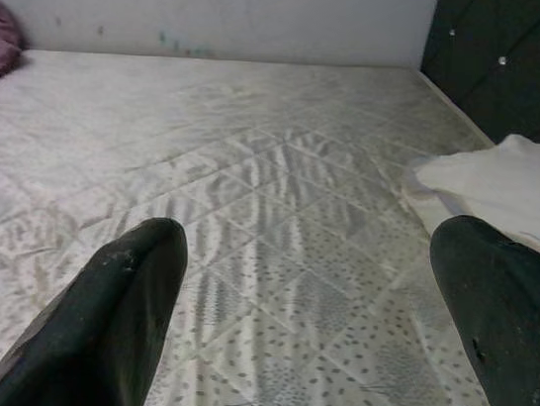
Tell me which of the point at (323,402) and the point at (138,154) is more distant from the lens. the point at (138,154)
Tell me which of the point at (255,320) and the point at (411,217) is more distant from the lens. the point at (411,217)
Tell me which of the point at (460,101) and the point at (518,342) is more distant from the lens. the point at (460,101)
What depth does the camera see the point at (14,10) at? 47.4 inches
What's the length of the vector from the point at (323,402) to the point at (411,217)? 14.7 inches
